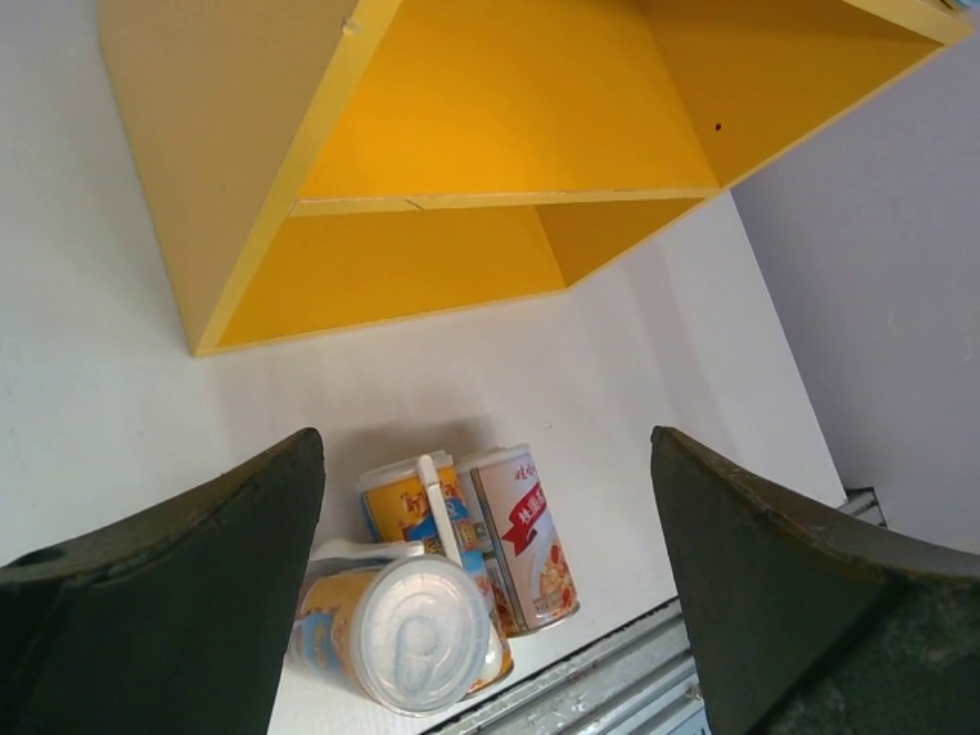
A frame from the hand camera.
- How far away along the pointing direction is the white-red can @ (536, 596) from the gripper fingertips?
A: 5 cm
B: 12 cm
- A
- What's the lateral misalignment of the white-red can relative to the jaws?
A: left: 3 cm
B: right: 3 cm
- B
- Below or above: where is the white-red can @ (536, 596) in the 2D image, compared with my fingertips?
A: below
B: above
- A
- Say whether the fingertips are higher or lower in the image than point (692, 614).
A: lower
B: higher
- B
